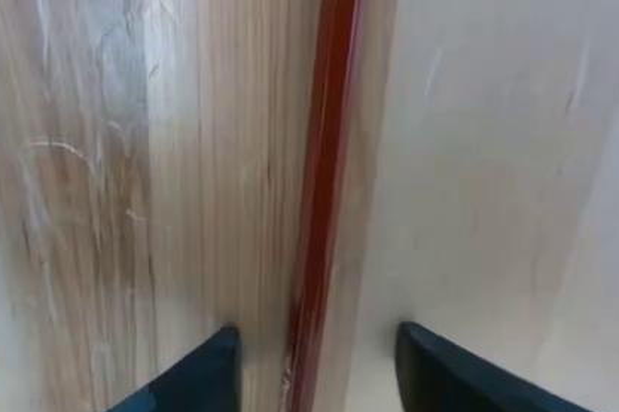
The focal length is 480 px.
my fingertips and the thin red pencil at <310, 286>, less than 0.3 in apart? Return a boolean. False
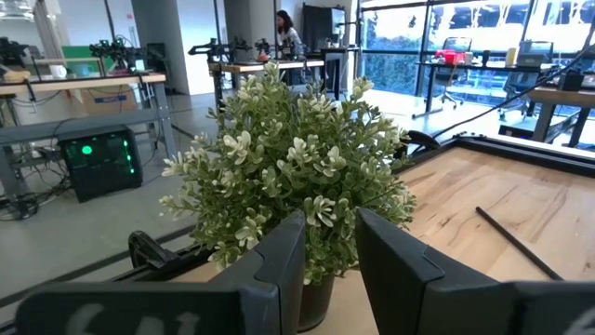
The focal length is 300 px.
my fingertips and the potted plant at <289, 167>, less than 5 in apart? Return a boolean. True
